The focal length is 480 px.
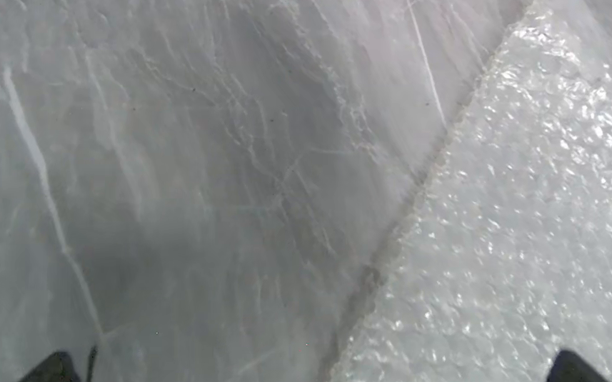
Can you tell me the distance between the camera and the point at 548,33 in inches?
9.14

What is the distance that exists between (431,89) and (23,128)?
0.152m

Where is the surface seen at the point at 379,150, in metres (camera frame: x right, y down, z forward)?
(0.029, -0.016, 0.189)

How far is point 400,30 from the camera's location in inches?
7.97

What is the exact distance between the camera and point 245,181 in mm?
169

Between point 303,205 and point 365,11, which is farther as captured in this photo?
point 365,11

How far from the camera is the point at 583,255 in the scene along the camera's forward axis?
21.4 cm

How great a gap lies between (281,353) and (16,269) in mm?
82

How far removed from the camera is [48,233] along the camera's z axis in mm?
148

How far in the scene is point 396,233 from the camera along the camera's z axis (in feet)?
0.608

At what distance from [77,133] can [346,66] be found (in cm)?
10.0

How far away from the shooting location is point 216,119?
0.169m

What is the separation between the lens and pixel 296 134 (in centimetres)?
17.8

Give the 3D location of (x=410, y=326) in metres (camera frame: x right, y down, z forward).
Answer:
(0.038, 0.044, 0.181)

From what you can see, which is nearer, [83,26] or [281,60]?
[83,26]

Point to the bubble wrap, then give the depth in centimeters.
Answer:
[586, 266], 21.4 centimeters

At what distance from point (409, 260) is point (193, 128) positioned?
0.300 ft

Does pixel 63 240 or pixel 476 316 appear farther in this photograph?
pixel 476 316
